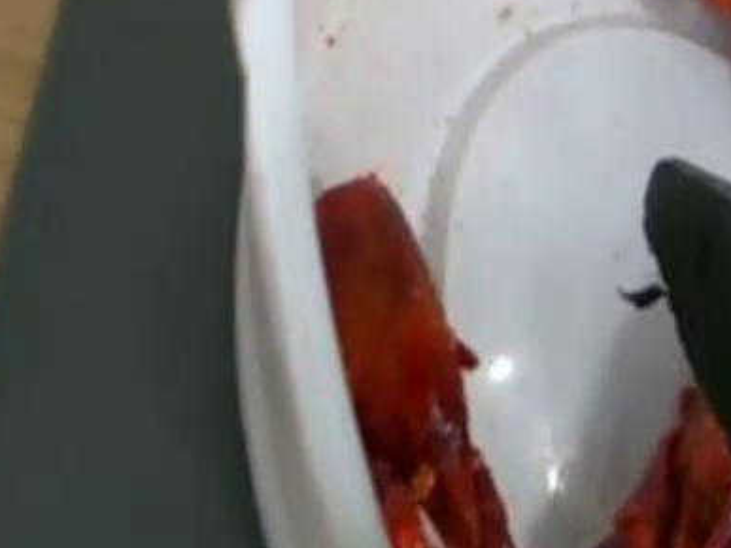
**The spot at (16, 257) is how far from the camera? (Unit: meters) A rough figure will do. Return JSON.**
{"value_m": 0.18}

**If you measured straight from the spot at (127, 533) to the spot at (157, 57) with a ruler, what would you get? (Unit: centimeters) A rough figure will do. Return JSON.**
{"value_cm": 8}

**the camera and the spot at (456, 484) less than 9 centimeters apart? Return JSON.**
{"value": false}

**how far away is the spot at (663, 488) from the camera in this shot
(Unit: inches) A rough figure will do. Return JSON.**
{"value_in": 7}

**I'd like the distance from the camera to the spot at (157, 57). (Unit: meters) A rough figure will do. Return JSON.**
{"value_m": 0.20}

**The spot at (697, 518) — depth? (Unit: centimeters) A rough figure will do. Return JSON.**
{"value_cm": 18}

